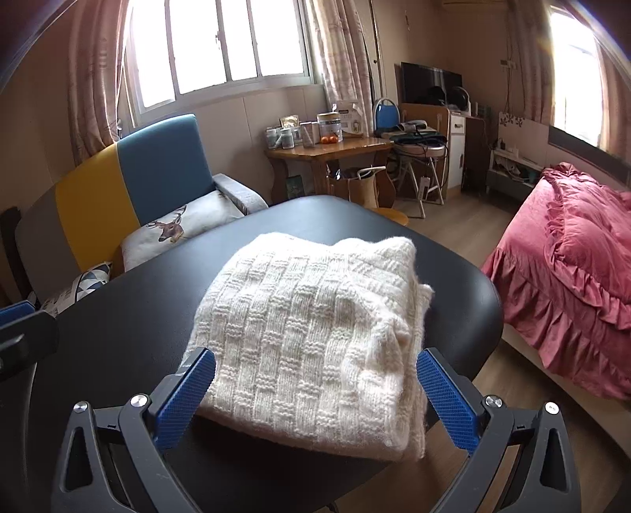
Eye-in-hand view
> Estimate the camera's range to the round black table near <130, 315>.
363 mm
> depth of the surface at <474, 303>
296 mm
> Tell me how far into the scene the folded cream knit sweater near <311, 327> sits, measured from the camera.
201 mm
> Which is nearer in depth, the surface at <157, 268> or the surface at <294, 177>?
The surface at <157, 268>
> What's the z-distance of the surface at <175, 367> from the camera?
277 mm
